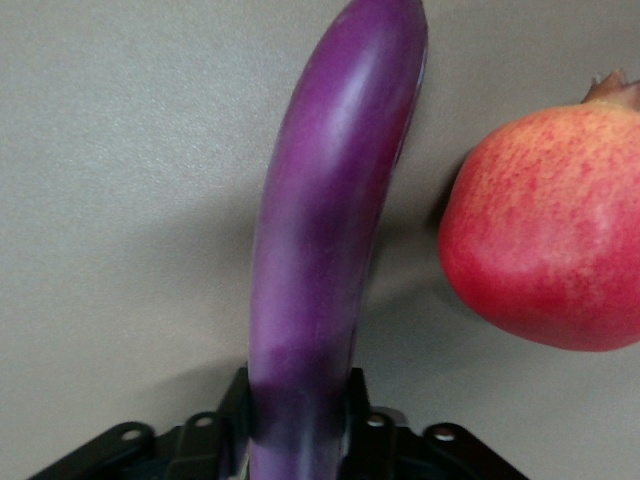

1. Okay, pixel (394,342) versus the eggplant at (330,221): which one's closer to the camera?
eggplant at (330,221)
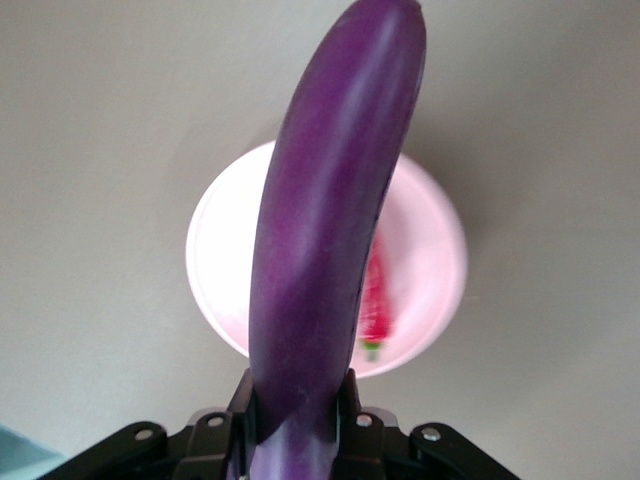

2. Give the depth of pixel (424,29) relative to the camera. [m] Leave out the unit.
0.106
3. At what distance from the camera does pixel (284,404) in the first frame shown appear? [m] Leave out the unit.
0.128
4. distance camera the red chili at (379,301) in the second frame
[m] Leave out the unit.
0.307
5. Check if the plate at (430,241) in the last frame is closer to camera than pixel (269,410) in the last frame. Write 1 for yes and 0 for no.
0
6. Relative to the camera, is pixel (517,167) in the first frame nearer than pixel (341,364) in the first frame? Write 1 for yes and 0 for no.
1
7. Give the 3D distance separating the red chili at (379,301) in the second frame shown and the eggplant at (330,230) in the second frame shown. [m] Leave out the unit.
0.208
